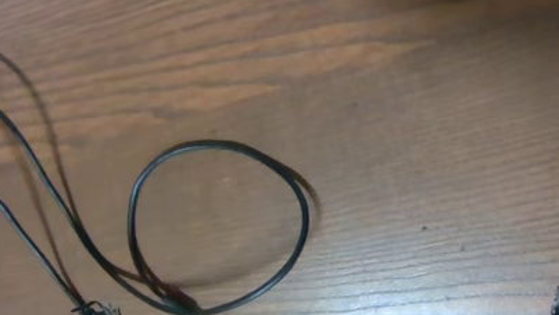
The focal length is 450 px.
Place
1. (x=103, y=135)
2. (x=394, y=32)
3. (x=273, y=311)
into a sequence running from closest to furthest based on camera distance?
1. (x=394, y=32)
2. (x=273, y=311)
3. (x=103, y=135)

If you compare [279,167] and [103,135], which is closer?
[279,167]

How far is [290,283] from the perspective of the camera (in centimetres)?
30.6

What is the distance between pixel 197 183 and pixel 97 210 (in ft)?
0.302

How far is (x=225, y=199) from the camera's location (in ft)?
1.071

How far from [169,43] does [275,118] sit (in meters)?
0.102

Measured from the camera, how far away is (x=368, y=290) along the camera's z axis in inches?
11.29

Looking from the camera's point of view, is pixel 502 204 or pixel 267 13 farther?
pixel 267 13

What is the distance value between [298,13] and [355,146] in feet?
0.325

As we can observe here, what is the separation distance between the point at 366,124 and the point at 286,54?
0.074 meters

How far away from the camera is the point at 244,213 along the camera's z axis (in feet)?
1.052

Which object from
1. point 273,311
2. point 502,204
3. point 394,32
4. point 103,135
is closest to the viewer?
point 502,204

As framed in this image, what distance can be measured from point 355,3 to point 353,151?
9.7 centimetres

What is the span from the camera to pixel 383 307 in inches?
11.12

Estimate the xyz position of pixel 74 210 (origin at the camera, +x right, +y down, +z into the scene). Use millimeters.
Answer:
(-164, 43, 375)

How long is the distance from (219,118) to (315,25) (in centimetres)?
9.3

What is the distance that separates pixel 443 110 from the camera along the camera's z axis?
0.900ft

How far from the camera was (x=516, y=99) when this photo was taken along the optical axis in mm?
259

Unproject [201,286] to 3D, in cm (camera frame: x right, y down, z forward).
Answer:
(-5.6, 9.5, 33.1)

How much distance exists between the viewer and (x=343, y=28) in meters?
0.300

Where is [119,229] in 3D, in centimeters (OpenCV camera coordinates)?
(-12.3, 5.7, 35.9)

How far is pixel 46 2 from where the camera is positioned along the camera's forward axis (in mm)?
392
